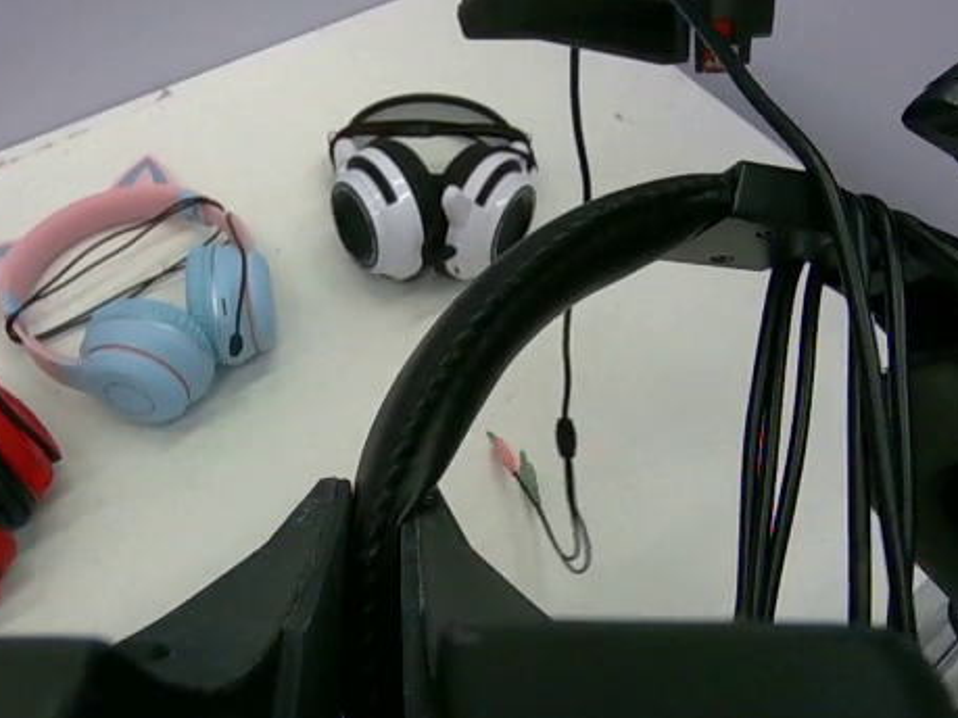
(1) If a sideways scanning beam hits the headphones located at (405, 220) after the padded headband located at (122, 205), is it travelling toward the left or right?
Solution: Right.
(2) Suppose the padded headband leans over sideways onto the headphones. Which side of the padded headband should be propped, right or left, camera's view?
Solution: Right.
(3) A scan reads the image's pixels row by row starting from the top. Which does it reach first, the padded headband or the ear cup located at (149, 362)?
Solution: The padded headband.
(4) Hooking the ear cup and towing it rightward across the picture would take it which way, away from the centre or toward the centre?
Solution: Toward the centre.
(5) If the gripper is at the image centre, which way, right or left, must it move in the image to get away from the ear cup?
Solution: Right.
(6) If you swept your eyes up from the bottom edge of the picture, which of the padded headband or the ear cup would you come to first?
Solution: The ear cup.
